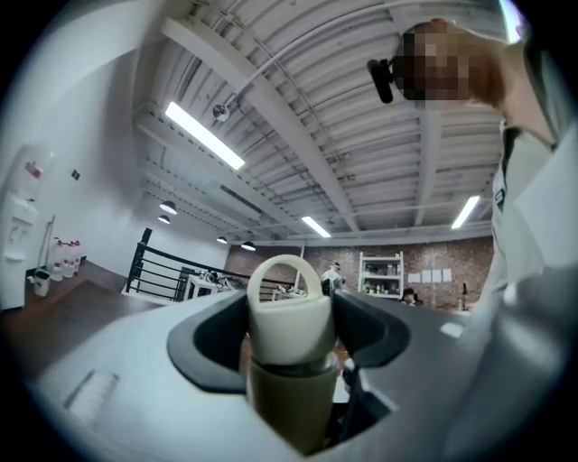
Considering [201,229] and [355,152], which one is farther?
[201,229]

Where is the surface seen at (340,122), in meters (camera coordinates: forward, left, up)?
(1.389, -0.635, 1.286)

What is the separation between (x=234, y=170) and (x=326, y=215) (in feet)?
8.15

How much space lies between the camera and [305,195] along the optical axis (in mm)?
3000

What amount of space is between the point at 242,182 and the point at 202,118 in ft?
4.98

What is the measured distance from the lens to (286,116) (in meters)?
1.26

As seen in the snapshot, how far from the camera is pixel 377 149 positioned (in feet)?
5.17

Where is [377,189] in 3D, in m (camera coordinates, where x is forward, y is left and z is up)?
(2.290, -1.686, 0.701)

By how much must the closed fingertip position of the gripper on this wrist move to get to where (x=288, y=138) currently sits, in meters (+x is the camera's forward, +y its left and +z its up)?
(1.323, 0.022, 1.076)

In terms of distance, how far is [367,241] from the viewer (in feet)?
11.67

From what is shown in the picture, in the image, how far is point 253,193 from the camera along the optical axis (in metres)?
3.09

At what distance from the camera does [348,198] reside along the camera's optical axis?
9.004 feet

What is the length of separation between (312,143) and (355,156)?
0.69 meters

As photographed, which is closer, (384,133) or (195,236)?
(384,133)

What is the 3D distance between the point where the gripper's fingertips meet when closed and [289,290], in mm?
3315

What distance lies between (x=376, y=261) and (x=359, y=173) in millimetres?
2058

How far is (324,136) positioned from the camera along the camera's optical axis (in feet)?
5.36

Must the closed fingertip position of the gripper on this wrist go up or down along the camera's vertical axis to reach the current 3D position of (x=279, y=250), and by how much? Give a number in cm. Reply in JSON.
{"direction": "down", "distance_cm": 92.7}

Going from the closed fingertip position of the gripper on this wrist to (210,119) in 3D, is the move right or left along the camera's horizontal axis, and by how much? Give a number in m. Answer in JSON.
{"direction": "left", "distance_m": 1.184}

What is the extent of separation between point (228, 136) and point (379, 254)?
4292mm

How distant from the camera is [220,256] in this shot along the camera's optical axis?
19.779 ft

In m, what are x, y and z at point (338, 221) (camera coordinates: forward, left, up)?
(3.610, -1.332, 0.114)

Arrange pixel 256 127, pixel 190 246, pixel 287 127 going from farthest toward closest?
pixel 190 246, pixel 256 127, pixel 287 127

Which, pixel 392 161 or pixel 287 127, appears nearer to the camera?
pixel 287 127

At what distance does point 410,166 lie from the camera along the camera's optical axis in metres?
1.61

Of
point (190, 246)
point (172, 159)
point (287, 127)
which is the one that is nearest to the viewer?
point (287, 127)

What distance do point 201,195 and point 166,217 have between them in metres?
2.26
